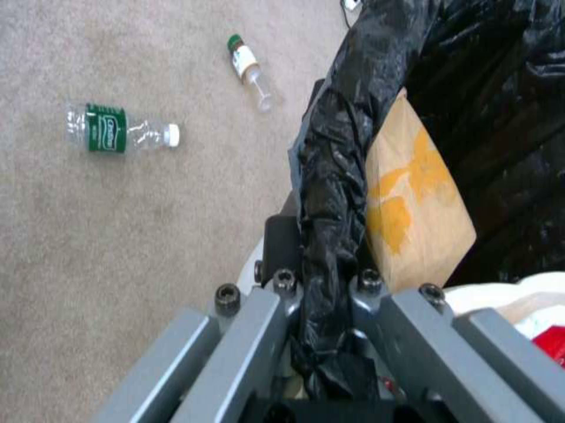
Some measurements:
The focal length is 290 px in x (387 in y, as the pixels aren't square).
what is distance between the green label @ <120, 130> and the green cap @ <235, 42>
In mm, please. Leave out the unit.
361

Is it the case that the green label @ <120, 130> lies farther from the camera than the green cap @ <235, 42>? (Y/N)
N

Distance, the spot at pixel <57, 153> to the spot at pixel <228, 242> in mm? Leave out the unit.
294

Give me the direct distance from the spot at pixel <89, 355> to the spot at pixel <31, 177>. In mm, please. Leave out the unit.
222

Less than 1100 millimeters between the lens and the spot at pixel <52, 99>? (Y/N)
Y

